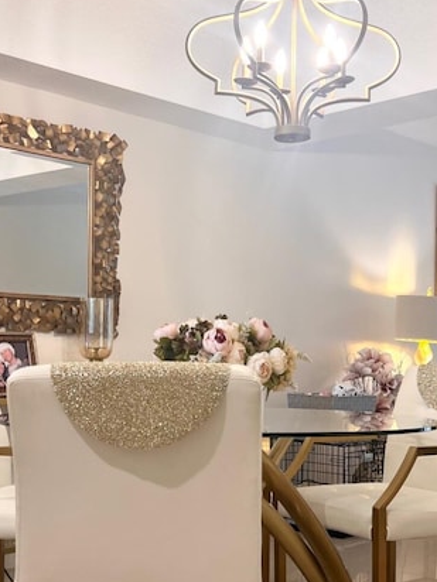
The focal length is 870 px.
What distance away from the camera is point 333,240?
5535 mm

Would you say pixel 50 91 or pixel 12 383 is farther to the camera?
pixel 50 91

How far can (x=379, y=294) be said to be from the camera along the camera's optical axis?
5.83 metres

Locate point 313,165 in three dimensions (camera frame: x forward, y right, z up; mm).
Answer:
(5421, 580, 756)

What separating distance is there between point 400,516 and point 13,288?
2.09 meters

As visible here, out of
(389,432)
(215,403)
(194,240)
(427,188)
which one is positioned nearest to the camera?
(215,403)

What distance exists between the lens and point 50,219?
13.3 ft

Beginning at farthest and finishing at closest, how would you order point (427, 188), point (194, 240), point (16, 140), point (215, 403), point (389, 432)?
point (427, 188) > point (194, 240) > point (16, 140) > point (389, 432) > point (215, 403)

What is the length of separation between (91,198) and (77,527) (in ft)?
8.37

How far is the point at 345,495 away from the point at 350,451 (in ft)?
5.69

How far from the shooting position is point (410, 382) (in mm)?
3306

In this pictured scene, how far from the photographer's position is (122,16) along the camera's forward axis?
4.03m

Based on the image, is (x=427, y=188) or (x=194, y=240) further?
(x=427, y=188)

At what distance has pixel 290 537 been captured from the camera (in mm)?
2558

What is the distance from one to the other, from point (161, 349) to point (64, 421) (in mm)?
968

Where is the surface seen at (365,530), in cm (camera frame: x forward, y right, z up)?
(261, 45, -73)

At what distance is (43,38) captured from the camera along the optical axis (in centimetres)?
384

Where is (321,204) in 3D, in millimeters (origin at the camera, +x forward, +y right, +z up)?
(5472, 641, 531)

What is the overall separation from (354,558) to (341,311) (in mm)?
1988

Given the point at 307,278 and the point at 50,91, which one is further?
the point at 307,278

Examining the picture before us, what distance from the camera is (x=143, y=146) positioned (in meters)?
4.51

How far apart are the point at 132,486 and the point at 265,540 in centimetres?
119

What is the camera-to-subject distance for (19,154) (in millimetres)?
3966
